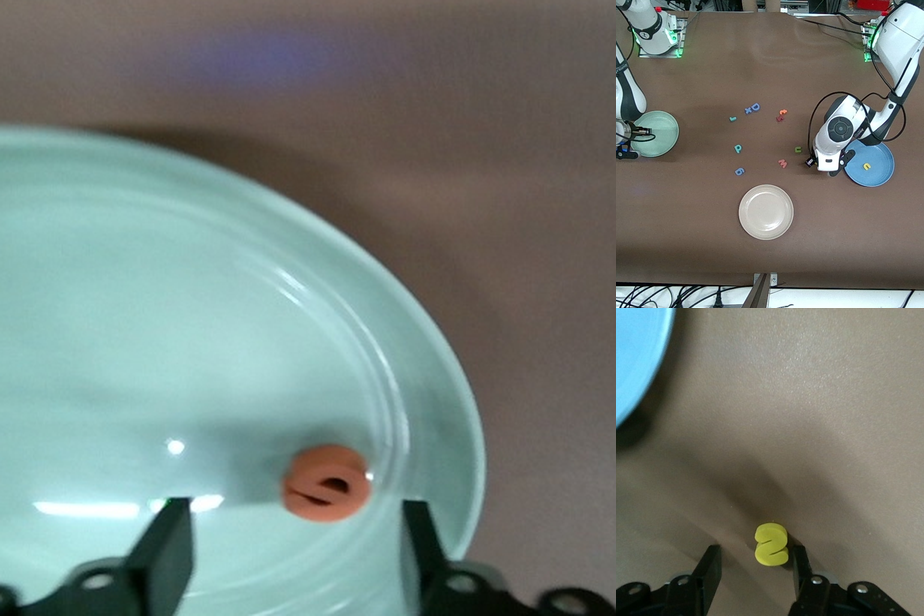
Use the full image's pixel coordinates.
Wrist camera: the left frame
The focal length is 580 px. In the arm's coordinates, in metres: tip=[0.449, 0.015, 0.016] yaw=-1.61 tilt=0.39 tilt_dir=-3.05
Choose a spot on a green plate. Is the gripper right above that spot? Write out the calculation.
Green plate: pixel (80, 346)
Spot straight below the gripper: (299, 499)
Error right in the image ≈ -0.055 m
Error up in the image ≈ 0.053 m
Image right, in the arm's axes = (cos(yaw), sin(yaw)) = (cos(-1.61), sin(-1.61)) = (-0.039, -0.999)
Image up, in the arm's axes = (-sin(yaw), cos(yaw)) = (0.999, -0.039)
Move = error right × image right + error up × image up = -0.055 × (-0.039, -0.999) + 0.053 × (0.999, -0.039) = (0.055, 0.053) m
Target = tip + move = (0.449, 0.015) + (0.055, 0.053) = (0.504, 0.068) m
Length of the move = √(0.055² + 0.053²) = 0.076 m
Lined up (within 0.02 m)? 0.076 ≥ 0.02, so no
